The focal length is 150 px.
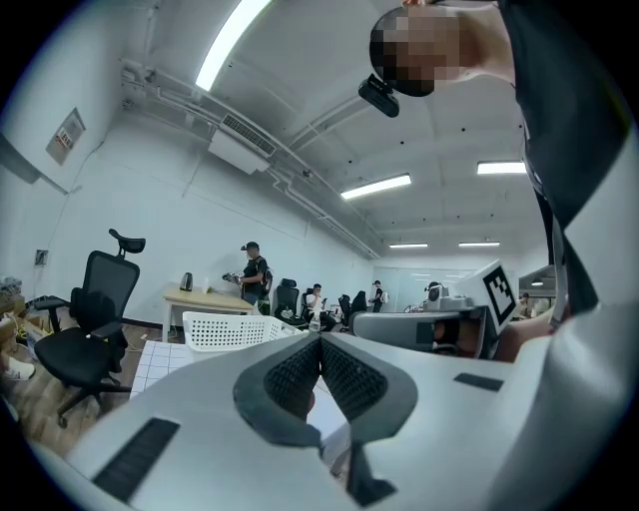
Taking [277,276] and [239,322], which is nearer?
[239,322]

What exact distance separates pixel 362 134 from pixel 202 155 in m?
2.78

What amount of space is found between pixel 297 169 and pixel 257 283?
7.683ft

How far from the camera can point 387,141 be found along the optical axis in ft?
6.99

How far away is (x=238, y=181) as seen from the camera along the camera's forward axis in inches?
96.94

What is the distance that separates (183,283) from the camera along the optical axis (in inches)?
58.82

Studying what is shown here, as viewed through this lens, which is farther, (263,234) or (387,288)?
(387,288)

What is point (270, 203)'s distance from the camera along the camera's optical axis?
9.853 feet

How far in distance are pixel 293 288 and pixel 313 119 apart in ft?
10.48

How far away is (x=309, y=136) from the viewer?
2201 millimetres

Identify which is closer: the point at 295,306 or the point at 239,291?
the point at 239,291

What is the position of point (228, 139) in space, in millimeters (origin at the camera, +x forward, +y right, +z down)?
(1645, -1297, -1674)

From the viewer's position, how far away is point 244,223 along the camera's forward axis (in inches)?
102.72

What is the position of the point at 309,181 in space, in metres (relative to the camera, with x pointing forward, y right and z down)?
(2.999, -0.206, -1.585)

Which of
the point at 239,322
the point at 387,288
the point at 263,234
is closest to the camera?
the point at 239,322

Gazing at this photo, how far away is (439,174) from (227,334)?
4051 millimetres

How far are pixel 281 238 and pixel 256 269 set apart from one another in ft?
3.69

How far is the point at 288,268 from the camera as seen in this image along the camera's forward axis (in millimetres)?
3365

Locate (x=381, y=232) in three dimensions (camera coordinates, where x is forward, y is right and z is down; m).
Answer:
(5.045, 2.227, -0.833)

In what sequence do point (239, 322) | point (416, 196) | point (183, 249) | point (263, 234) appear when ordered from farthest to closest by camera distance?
point (416, 196), point (263, 234), point (183, 249), point (239, 322)

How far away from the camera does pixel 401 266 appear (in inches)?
211.08

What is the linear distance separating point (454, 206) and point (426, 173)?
64.56 inches

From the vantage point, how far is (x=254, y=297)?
224.3cm
